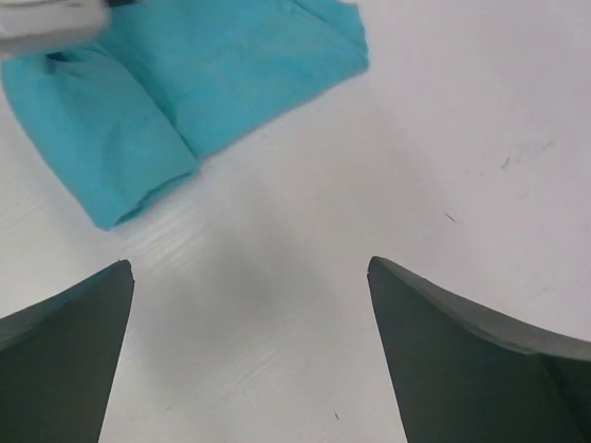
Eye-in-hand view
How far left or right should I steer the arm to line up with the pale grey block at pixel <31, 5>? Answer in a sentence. I need to move sideways to line up with the pale grey block at pixel <31, 5>, and the move is 7.6 centimetres to the left.
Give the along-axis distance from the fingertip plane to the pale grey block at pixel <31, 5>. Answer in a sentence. The axial distance from the jaws to the pale grey block at pixel <31, 5> is 6.6 centimetres.
